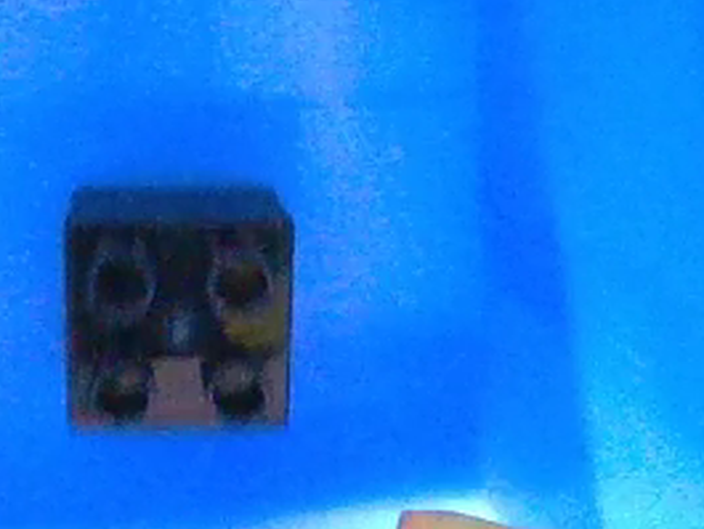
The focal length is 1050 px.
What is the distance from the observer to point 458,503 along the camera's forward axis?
17.9 cm

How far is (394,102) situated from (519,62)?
2.0cm

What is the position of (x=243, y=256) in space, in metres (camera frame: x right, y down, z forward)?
(-0.015, -0.001, 0.141)

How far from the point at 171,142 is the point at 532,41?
5.4 centimetres

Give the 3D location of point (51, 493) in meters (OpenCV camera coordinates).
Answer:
(-0.049, 0.037, 0.168)

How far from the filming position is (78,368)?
143 mm

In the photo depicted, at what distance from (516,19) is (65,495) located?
4.01 inches

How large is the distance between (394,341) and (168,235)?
4.6 cm

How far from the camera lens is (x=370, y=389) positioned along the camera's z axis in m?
0.172

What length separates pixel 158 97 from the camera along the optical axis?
15.3cm

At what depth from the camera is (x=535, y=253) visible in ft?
0.495

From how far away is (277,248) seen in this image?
0.472 feet

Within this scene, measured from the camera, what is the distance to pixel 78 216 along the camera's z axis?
0.461ft

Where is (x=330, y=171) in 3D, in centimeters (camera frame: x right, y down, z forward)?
(-0.3, -1.4, 16.1)

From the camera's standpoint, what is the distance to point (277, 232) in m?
0.143

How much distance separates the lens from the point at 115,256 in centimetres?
13.7

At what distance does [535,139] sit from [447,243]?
0.088ft

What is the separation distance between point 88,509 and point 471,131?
0.086 meters
